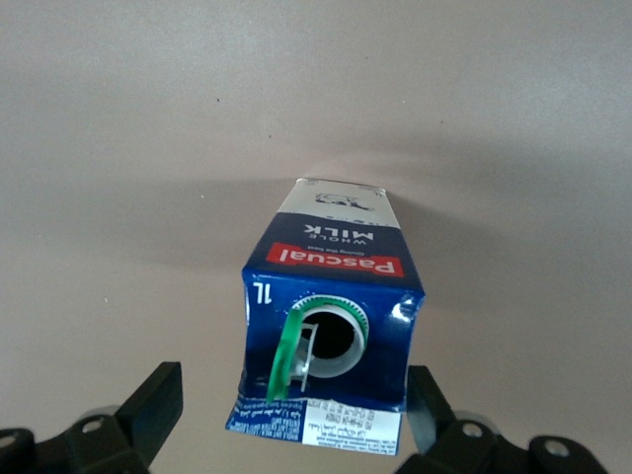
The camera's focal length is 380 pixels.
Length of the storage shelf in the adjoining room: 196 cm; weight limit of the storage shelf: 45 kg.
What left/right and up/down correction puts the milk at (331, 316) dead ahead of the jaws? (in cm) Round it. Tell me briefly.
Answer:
Shift it 1 centimetre to the right and 3 centimetres up.
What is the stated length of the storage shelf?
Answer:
196 cm.
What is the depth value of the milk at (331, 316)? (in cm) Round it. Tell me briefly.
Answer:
Its depth is about 15 centimetres.
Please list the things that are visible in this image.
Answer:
A carton, two black gripper fingers, and a plain pale surface.
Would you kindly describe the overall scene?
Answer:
An opened Pascual whole milk carton stands on a plain, pale surface, with its lettering appearing upside down. The black fingers of a gripper extend into view from the lower left and lower right. Soft shadows fall on the surface around the carton.
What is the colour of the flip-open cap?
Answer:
Green.
